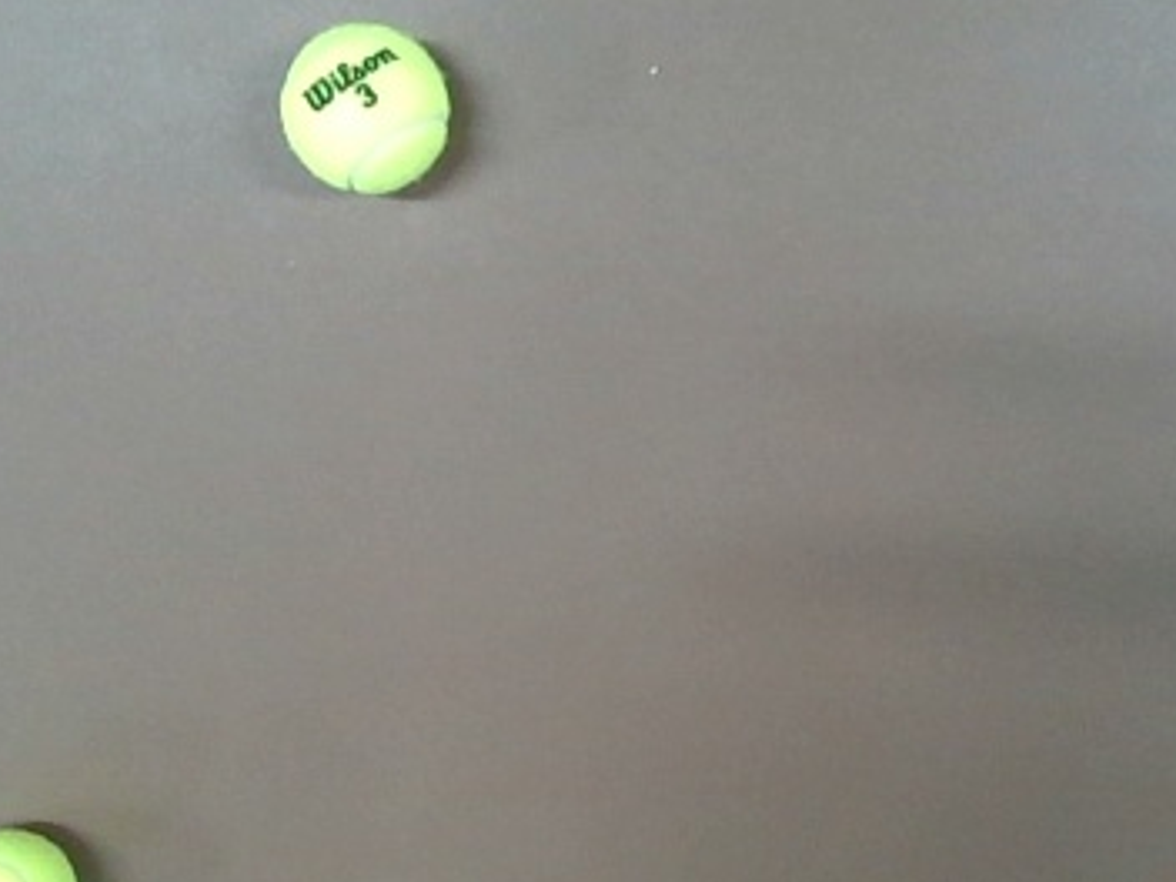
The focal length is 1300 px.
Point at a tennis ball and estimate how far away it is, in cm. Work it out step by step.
Pixel: (362, 105)
Edge pixels: (282, 108), (449, 108)
Size in the image = 449 - 282 = 167 px
Real size ≈ 6.8 cm
Depth = focal length × real size / size in the image = 1300 × 6.8 / 167 = 52.9 cm
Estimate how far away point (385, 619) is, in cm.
63.1
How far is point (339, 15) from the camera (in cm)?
56.6
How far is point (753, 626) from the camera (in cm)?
62.7
